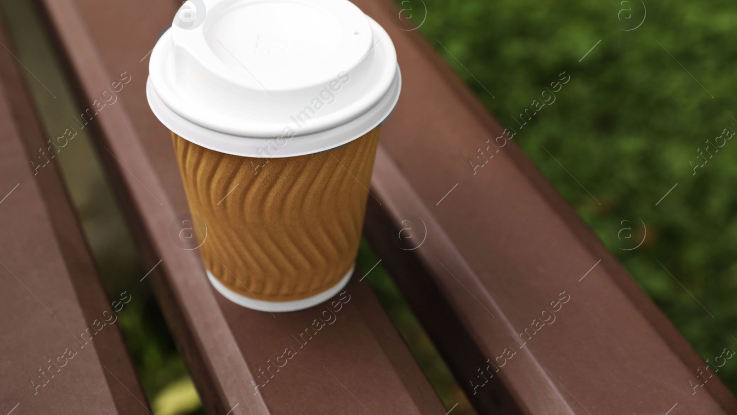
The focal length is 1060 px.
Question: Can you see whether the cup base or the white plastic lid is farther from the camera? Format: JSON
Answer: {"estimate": "cup base"}

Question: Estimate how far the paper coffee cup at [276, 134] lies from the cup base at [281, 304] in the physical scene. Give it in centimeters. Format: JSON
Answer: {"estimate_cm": 10.0}

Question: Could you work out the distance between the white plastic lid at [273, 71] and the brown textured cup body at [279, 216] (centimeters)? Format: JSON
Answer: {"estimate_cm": 5.6}

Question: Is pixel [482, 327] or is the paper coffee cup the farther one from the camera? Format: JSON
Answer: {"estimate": "pixel [482, 327]"}

